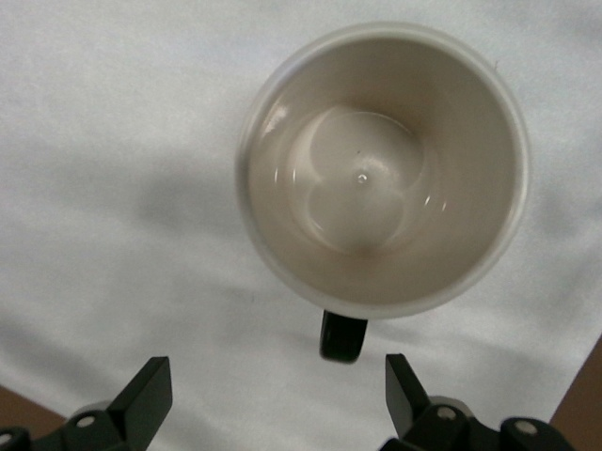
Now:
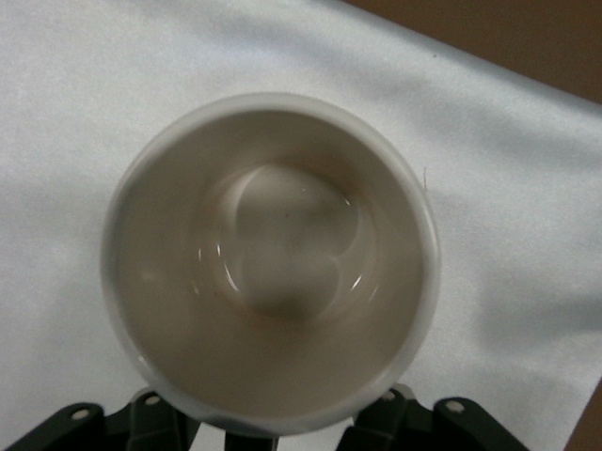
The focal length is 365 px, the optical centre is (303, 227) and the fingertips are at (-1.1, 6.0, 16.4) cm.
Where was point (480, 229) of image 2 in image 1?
[548, 122]
